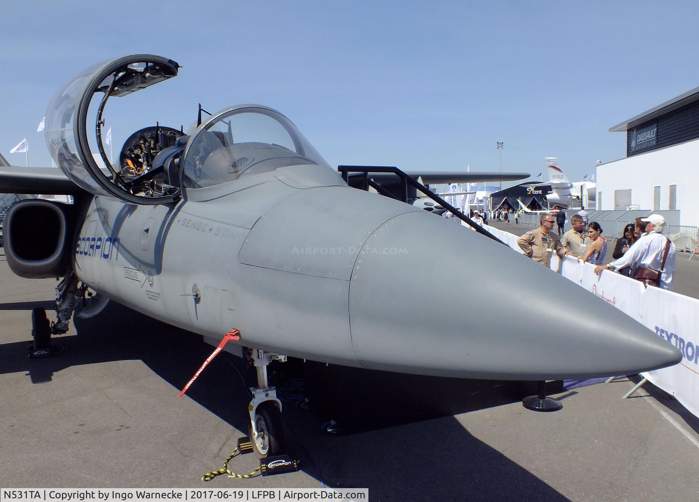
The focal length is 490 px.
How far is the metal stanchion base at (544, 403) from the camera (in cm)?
432.0
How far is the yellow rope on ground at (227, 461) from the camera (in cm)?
319.5
